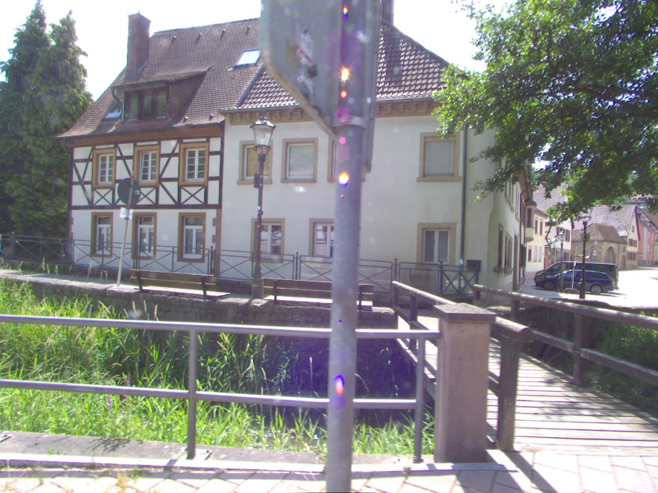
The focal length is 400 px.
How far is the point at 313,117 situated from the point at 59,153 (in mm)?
23169

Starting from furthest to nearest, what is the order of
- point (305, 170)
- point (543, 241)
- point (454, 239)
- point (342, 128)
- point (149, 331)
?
point (543, 241), point (305, 170), point (454, 239), point (149, 331), point (342, 128)

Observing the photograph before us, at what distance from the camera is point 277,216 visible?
15.1 meters

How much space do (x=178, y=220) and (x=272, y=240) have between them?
422 centimetres

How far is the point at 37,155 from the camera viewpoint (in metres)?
20.2

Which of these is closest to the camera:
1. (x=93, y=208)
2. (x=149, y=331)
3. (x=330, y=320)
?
(x=330, y=320)

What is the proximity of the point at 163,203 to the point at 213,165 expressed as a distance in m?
2.70

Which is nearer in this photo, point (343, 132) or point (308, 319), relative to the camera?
point (343, 132)

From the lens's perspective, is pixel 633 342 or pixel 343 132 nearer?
pixel 343 132

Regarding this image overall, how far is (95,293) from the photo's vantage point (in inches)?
339

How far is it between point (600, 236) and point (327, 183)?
218 feet

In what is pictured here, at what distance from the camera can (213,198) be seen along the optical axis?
16.0m

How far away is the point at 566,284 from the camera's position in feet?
86.0

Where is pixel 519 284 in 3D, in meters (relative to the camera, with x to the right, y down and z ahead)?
(12.45, 2.37, 26.08)

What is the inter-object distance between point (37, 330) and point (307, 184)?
9337 mm

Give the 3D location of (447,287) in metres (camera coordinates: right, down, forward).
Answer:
(3.37, 1.13, 11.39)

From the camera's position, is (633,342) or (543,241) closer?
(633,342)

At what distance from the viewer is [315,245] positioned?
14845 mm

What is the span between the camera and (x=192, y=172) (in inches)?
653

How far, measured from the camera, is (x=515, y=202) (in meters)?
21.5

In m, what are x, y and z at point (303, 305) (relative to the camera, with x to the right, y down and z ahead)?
(-0.47, 1.05, 7.45)

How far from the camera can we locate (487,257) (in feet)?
42.6

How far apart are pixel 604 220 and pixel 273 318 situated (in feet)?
277
